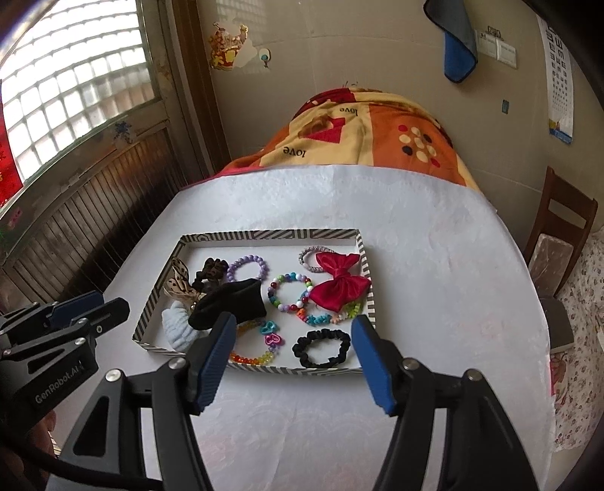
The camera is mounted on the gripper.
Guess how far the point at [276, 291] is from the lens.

342 mm

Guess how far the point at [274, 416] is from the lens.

221 mm

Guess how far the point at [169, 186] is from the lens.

655 mm

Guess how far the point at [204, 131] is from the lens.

702 mm

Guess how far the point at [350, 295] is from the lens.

295 mm

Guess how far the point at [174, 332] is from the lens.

268 mm

